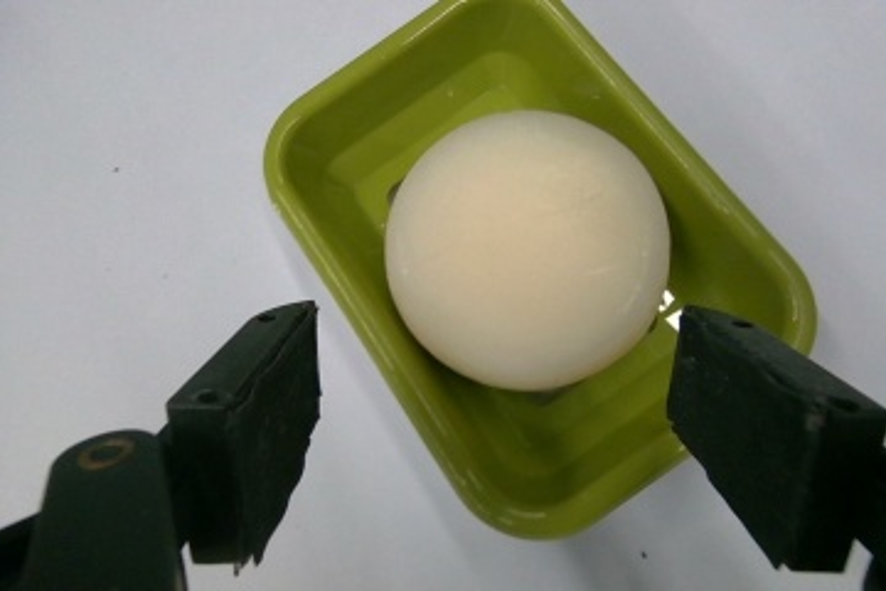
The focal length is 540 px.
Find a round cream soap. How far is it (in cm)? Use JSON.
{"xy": [525, 249], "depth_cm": 11.7}
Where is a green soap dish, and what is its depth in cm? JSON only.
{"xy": [328, 158], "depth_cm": 15.8}
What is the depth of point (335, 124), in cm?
15.2
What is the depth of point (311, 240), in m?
0.137
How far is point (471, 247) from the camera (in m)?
0.119
